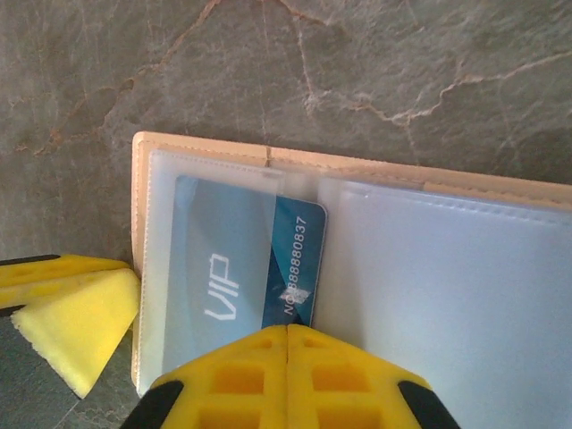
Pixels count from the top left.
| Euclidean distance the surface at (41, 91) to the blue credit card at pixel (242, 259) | 16.2 cm |
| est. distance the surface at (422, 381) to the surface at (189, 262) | 7.9 cm |
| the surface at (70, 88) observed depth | 16.6 cm |
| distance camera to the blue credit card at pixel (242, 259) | 10.2 cm |
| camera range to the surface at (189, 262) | 11.6 cm |
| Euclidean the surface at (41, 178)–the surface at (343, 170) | 18.0 cm |
